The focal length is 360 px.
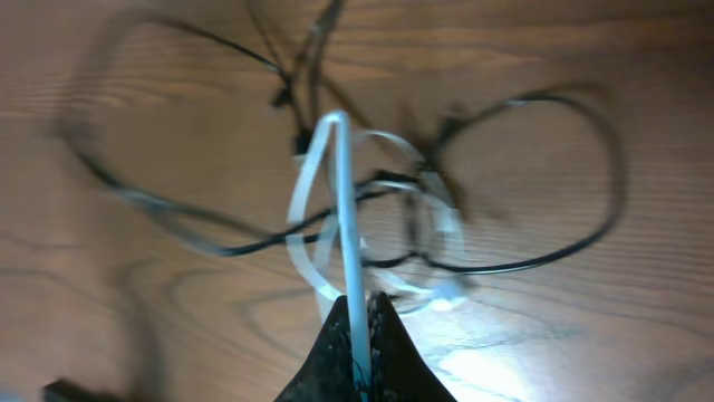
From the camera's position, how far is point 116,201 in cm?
45.1

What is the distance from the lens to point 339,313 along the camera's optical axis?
0.09 metres

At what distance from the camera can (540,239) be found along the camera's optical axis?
0.808 feet

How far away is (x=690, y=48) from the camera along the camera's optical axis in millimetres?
209

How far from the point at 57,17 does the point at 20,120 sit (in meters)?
0.17

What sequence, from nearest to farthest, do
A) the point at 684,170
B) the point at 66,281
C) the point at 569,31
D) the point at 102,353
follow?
the point at 684,170 → the point at 569,31 → the point at 102,353 → the point at 66,281

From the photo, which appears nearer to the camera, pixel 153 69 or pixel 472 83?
pixel 472 83

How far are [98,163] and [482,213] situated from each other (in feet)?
1.55

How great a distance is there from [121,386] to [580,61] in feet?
1.97

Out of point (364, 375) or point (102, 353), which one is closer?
point (364, 375)

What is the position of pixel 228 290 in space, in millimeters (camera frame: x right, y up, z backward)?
(-130, -95, -373)

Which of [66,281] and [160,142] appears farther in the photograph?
[66,281]

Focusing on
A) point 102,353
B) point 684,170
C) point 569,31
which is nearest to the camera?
point 684,170

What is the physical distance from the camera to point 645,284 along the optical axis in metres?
0.22

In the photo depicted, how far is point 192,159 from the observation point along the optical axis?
38.9 centimetres

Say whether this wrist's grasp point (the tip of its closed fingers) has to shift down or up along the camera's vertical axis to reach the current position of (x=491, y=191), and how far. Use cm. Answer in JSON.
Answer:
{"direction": "up", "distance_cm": 4.0}

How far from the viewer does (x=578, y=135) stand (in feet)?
0.77

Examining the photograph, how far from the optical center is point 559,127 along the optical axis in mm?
239

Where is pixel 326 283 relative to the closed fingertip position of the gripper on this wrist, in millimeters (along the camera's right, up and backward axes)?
(-24, -39, -227)

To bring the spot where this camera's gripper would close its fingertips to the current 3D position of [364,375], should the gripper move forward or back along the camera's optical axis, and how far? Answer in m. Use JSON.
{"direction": "back", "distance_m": 0.032}

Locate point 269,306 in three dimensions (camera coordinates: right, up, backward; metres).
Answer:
(-0.082, -0.104, -0.350)

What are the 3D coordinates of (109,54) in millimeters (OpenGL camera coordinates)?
(-305, 182, -449)

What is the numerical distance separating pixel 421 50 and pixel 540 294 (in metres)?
0.20

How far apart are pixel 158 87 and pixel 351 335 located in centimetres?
43.0

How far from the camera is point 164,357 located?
421mm

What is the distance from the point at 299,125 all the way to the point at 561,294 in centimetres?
24.5

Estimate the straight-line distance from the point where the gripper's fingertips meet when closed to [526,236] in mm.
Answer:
196
